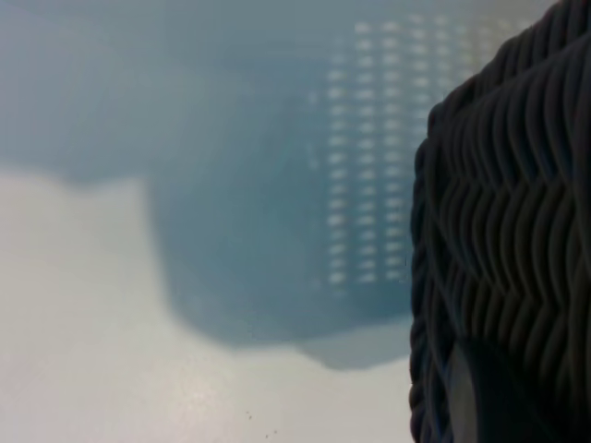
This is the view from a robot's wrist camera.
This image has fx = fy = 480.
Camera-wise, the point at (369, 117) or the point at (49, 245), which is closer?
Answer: point at (49, 245)
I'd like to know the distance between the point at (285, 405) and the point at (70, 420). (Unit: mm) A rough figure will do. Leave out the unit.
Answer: 82
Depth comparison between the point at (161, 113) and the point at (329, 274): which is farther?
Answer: point at (329, 274)
